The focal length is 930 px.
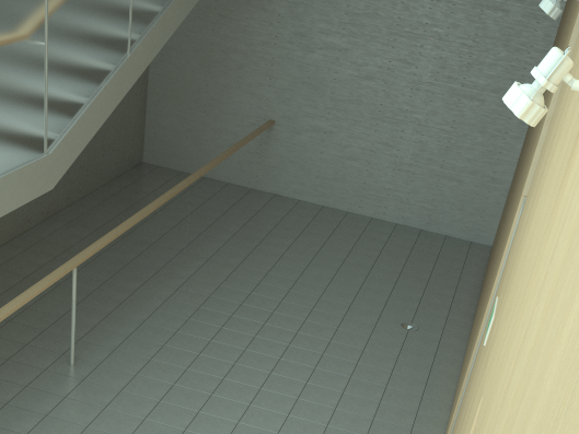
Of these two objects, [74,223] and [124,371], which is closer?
[124,371]

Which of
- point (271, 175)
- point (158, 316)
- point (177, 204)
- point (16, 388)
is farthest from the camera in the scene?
point (271, 175)

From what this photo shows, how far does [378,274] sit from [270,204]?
225 cm

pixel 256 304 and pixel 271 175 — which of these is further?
pixel 271 175

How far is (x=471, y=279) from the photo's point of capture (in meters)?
11.2

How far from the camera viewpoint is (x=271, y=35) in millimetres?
12567

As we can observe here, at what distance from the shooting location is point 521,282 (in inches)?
128

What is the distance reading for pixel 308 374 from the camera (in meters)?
8.13

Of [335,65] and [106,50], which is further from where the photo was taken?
[335,65]

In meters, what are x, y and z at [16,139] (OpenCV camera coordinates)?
(-1.73, -0.46, 6.47)

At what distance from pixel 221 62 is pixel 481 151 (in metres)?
3.33

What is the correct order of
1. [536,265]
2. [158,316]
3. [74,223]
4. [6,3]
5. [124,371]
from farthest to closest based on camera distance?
[74,223]
[158,316]
[124,371]
[6,3]
[536,265]

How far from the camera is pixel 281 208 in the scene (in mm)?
12491

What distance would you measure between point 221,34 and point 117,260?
12.6ft

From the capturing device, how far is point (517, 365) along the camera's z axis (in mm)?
2313

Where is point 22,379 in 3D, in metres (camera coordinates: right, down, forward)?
(-2.06, 1.18, 7.22)

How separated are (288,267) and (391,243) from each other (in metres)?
1.86

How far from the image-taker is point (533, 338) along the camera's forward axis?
2.10 meters

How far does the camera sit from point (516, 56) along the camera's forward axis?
11938 millimetres

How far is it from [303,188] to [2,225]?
4.39 meters

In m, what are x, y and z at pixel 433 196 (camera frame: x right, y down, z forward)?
(1.79, -0.22, 12.51)

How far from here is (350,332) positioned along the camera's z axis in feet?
30.0

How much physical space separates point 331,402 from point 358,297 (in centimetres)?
246
